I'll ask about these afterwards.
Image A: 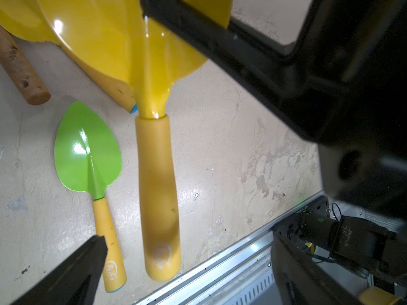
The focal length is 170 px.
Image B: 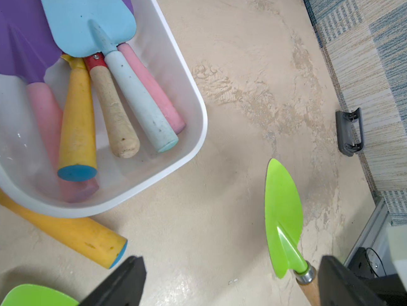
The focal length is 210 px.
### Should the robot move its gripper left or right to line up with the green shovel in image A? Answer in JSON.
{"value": "left"}

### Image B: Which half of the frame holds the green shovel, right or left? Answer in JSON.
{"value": "right"}

